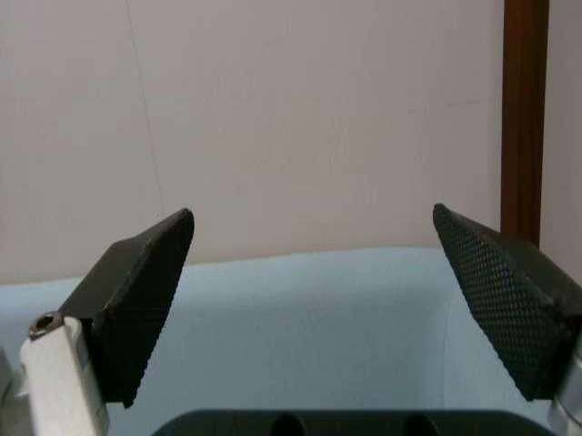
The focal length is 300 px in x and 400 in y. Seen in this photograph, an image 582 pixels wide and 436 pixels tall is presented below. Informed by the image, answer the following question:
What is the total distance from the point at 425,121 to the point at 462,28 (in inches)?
5.03

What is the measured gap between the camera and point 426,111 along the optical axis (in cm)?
53.3

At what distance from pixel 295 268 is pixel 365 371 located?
185 millimetres

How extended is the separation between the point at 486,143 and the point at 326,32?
0.33m

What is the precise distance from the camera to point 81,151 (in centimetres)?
68.8

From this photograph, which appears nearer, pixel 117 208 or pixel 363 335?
pixel 363 335

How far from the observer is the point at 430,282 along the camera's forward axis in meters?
0.49

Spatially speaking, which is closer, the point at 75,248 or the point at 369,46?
the point at 369,46

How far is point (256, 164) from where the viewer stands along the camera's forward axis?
24.44 inches

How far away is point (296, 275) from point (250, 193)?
0.569ft

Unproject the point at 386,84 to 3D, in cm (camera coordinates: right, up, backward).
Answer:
(18.1, 18.6, -53.8)

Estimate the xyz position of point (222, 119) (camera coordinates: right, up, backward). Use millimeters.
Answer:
(-138, 157, -615)

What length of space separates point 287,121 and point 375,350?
36.1cm

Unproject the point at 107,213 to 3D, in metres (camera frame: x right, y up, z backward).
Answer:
(-0.436, 0.010, -0.706)

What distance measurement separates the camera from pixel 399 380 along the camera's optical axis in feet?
1.67

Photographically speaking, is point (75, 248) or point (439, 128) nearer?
point (439, 128)

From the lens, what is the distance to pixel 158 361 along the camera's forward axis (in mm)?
604

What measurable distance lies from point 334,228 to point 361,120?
170mm

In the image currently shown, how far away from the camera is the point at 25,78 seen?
672 millimetres

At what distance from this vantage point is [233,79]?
596 mm

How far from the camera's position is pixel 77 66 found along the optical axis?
646mm
